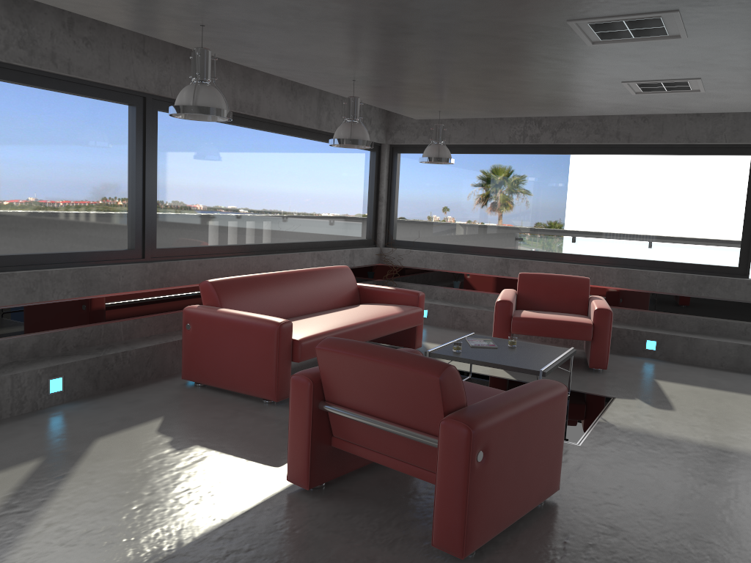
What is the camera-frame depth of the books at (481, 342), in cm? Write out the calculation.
Edge pixels: (466, 342), (494, 343)
Physical size across the view ≈ 24.7 cm
Size in pixels = √((494 − 466)² + (343 − 342)²) = 28 px
Focal length ≈ 650 px
Distance from the camera = focal length × physical size ÷ size in pixels = 650 × 24.7 ÷ 28 = 573.4 cm
